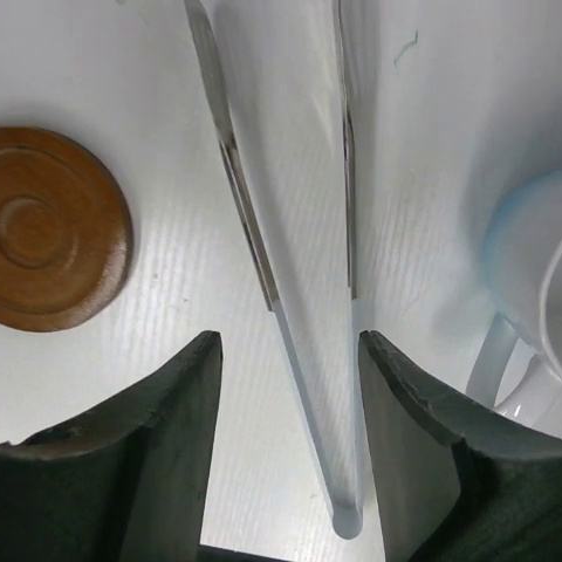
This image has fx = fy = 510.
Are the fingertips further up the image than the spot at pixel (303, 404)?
Yes.
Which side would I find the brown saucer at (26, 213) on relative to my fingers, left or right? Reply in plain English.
The lateral correction needed for the brown saucer at (26, 213) is to the left.
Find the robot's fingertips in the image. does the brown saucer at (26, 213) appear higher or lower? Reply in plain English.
In the image, the brown saucer at (26, 213) appears higher than the robot's fingertips.
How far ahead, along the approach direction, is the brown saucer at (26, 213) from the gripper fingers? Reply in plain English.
The along-axis distance from the fingertips to the brown saucer at (26, 213) works out to 114 millimetres.
